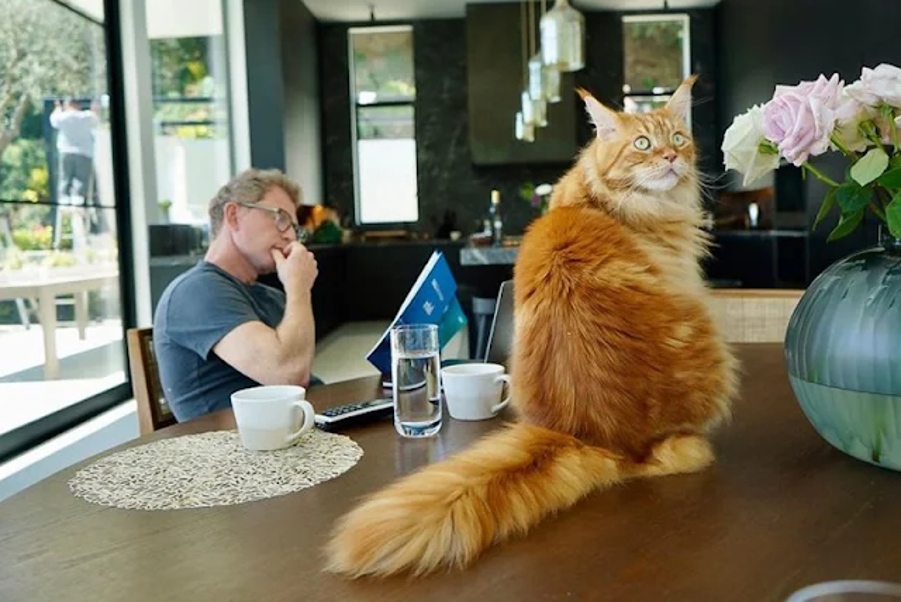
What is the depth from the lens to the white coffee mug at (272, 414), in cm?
101.6
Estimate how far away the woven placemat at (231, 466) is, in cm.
94.5
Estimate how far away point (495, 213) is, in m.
5.691
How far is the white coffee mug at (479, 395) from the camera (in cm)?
115.8
